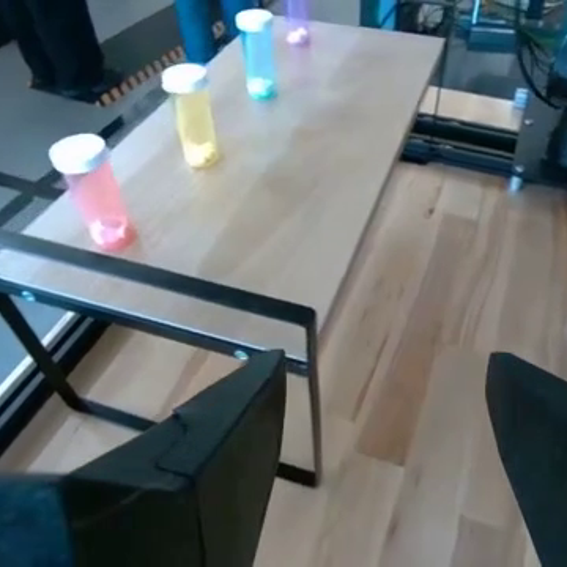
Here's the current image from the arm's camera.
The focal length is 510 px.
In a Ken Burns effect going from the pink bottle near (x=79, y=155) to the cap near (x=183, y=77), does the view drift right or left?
right

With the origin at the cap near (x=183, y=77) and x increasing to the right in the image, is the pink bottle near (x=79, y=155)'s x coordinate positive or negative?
negative

